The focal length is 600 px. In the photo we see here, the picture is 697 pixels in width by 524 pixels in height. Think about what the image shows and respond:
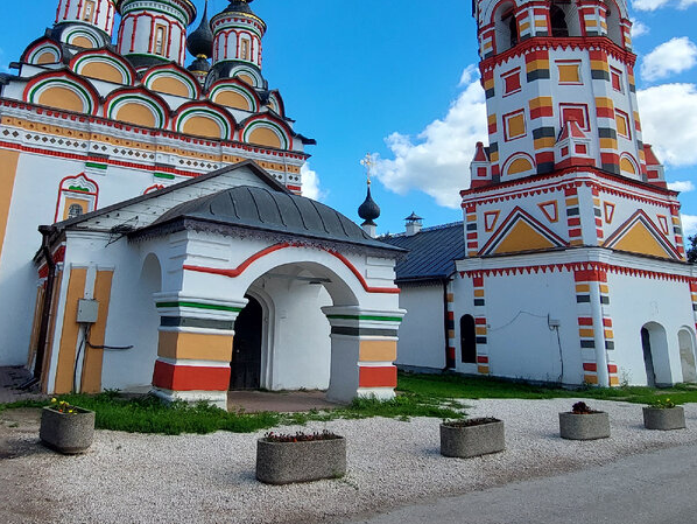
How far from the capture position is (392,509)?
5.79 meters

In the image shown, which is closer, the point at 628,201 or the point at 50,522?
the point at 50,522

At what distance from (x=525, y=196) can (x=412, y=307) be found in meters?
5.88

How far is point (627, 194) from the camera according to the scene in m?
18.7

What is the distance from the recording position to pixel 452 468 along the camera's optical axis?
7.42 meters

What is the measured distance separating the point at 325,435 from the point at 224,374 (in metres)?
3.84

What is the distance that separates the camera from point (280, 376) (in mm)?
14094

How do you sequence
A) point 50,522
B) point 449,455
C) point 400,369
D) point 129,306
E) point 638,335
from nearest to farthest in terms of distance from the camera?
point 50,522 → point 449,455 → point 129,306 → point 638,335 → point 400,369

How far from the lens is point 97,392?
37.1 feet

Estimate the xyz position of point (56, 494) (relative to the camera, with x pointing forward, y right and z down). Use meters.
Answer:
(5.50, -2.64, 2.05)

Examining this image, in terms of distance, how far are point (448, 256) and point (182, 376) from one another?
1381 cm

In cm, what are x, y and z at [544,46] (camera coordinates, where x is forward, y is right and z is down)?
(1891, 612, -687)

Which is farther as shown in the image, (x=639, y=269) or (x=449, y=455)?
(x=639, y=269)

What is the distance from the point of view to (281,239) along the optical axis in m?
10.9

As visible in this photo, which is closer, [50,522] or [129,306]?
[50,522]

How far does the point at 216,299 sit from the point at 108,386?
3349 millimetres

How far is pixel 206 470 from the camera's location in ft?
21.8

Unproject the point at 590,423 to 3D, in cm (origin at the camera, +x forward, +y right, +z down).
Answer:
(968, 348, 227)

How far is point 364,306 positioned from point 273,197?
9.16ft

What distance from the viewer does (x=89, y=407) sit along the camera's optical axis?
30.6 ft

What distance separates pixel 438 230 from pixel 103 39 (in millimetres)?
15174

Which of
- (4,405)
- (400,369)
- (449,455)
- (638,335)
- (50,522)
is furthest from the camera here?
(400,369)

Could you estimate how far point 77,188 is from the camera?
56.2 ft
